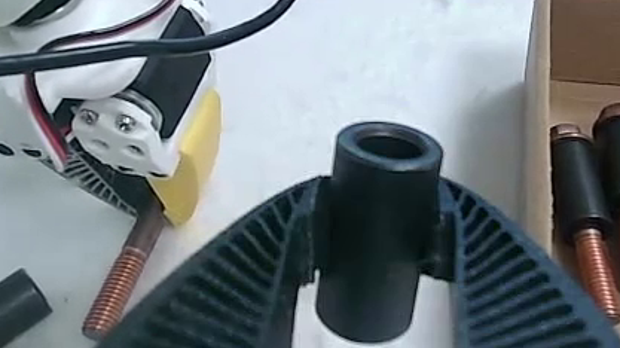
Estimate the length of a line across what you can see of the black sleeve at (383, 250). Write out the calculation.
Real size ≈ 4.5 cm
Opposite edges: (383, 122), (383, 342)
Size in the image = 342 − 122 = 220 px
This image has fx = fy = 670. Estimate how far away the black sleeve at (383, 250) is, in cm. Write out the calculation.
Distance = focal length × real size ÷ size in the image = 670 × 4.5 ÷ 220 = 13.7 cm
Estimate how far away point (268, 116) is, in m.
0.303
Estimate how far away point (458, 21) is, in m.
0.355
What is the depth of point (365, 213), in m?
0.125
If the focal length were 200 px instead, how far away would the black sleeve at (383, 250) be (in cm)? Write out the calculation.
Distance = focal length × real size ÷ size in the image = 200 × 4.5 ÷ 220 = 4.1 cm
